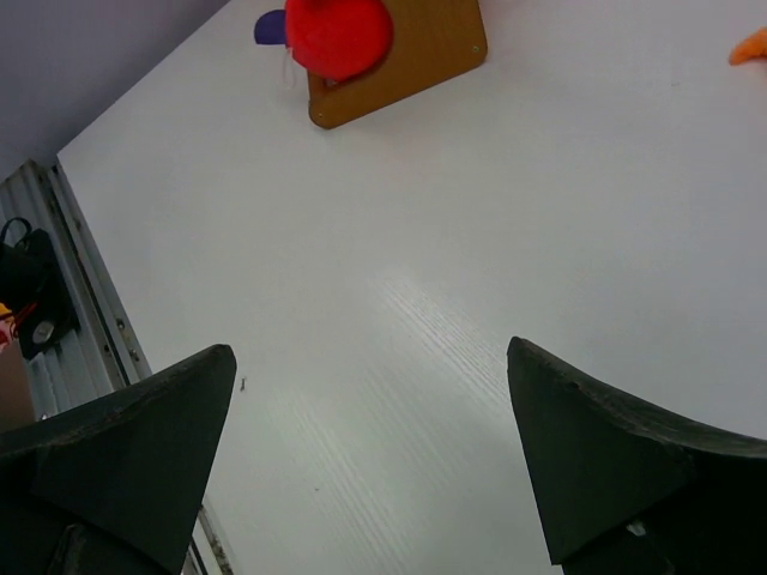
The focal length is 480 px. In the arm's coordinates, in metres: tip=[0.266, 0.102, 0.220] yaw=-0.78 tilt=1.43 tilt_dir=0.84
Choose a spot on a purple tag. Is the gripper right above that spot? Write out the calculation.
Purple tag: at (270, 26)
Where the gripper would land: (477, 468)
Gap right in the image ≈ -0.130 m
Gap up in the image ≈ 0.378 m
Image right, in the arm's axes = (cos(yaw), sin(yaw)) = (cos(-0.78), sin(-0.78)) = (0.711, -0.703)
Image up, in the arm's axes = (-sin(yaw), cos(yaw)) = (0.703, 0.711)
Move = gap right * image right + gap up * image up = -0.130 * (0.711, -0.703) + 0.378 * (0.703, 0.711) = (0.173, 0.360) m
Goal = tip + move = (0.266, 0.102) + (0.173, 0.360) = (0.439, 0.462) m
Distance to move = sqrt(0.173^2 + 0.360^2) = 0.399 m
Lined up (within 0.02 m)? 0.399 >= 0.02, so no
